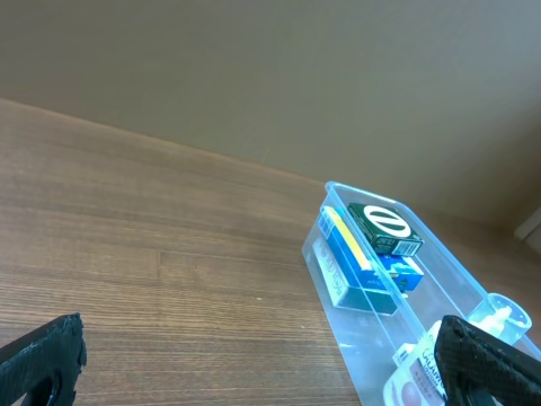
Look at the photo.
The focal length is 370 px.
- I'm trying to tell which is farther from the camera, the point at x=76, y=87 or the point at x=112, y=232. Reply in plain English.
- As for the point at x=76, y=87 and the point at x=112, y=232, the farther away is the point at x=76, y=87.
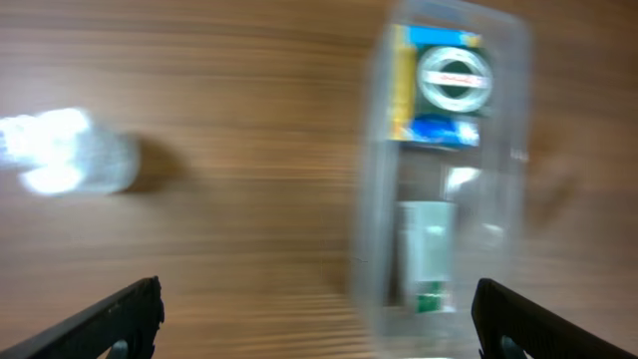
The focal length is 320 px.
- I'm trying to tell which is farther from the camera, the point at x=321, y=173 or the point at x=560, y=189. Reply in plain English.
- As for the point at x=321, y=173 and the point at x=560, y=189, the farther away is the point at x=560, y=189.
